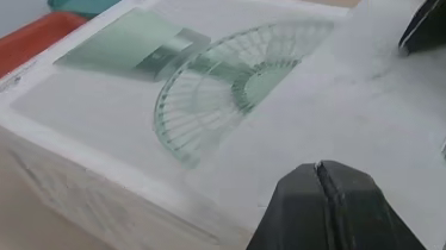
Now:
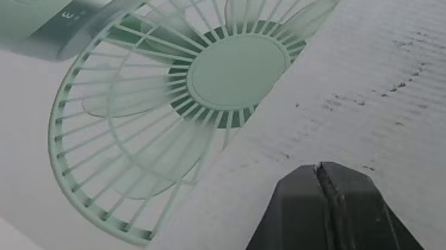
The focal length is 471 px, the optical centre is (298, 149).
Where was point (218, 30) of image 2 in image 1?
[262, 64]
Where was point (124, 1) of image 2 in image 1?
[196, 47]
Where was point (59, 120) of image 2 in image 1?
[160, 114]
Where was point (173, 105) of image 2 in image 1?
[235, 105]
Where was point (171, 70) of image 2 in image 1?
[232, 86]
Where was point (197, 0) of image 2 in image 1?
[247, 47]
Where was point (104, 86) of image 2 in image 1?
[189, 95]
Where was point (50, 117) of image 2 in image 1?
[154, 113]
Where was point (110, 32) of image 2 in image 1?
[189, 66]
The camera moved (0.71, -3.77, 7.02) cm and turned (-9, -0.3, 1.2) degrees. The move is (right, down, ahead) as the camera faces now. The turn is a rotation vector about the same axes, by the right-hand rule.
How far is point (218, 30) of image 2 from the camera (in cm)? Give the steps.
Match in image 1: (262, 64)
Lens distortion: small
With the camera's turn undone = (262, 64) rotated by (9, 0.3, -1.2) degrees = (260, -14)
Parallax in y = -14 - 30 = -44 px
Pixels from centre = -14 - 149 = -163 px
Depth = (focal length * move down - pixels from centre * move ahead) / parallax = (471 * (-3.77) - (-163) * 7.02) / (-44) = (-1775.67 - (-1144.26)) / (-44) = -631.41 / (-44) = 14.4 cm
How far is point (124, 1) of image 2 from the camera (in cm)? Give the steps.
Match in image 1: (196, 47)
Lens distortion: small
With the camera's turn undone = (196, 47) rotated by (9, 0.3, -1.2) degrees = (191, -31)
Parallax in x = 191 - 124 = 67 px
Pixels from centre = 191 - 298 = -107 px
Depth = (focal length * move right - pixels from centre * move ahead) / parallax = (471 * 0.71 - (-107) * 7.02) / 67 = (334.41 - (-751.14)) / 67 = 1085.55 / 67 = 16.2 cm
